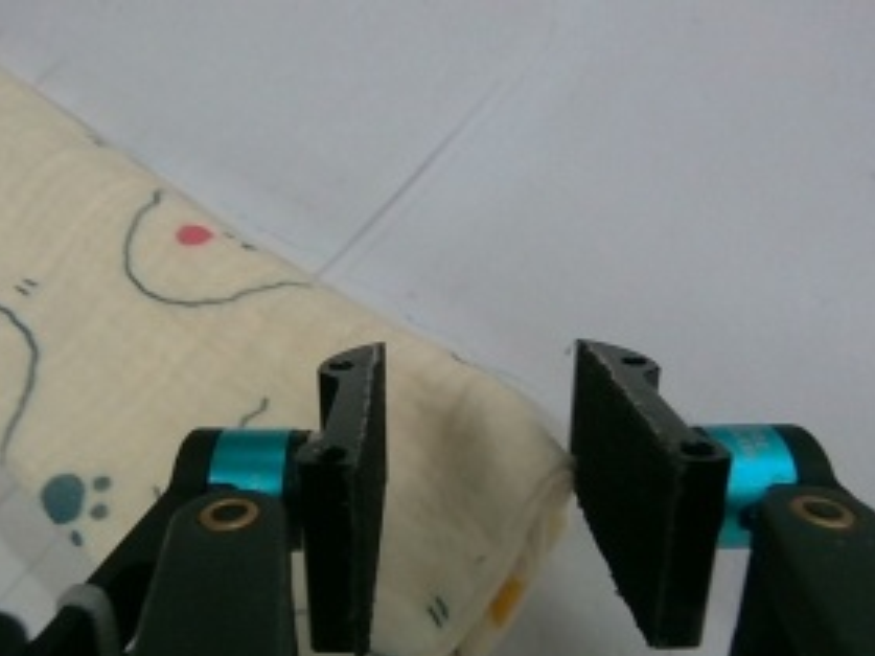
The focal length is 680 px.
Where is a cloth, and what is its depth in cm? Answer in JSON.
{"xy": [108, 328], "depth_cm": 14.1}
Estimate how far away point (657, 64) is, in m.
0.173
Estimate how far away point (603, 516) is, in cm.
8.6
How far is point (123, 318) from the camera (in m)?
0.141
